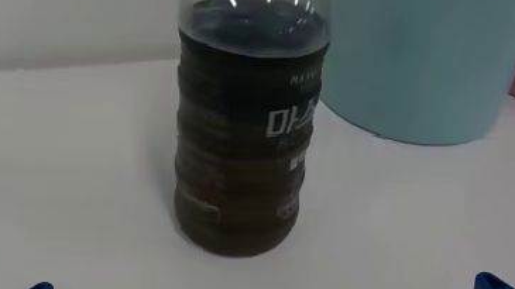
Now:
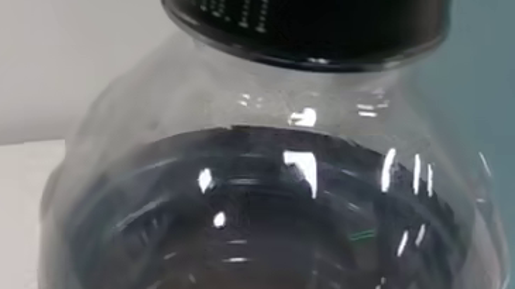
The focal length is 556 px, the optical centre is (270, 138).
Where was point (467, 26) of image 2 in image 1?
out of view
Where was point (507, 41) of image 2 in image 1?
out of view
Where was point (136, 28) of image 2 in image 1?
out of view
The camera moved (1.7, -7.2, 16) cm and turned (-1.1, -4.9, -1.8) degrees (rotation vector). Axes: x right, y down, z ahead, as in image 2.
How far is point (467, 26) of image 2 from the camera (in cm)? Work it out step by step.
Same point in image 1: out of view, so can't triangulate
Estimated depth ≈ 19.8 cm
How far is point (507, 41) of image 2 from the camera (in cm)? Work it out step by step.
Same point in image 1: out of view, so can't triangulate
Estimated depth ≈ 18.4 cm
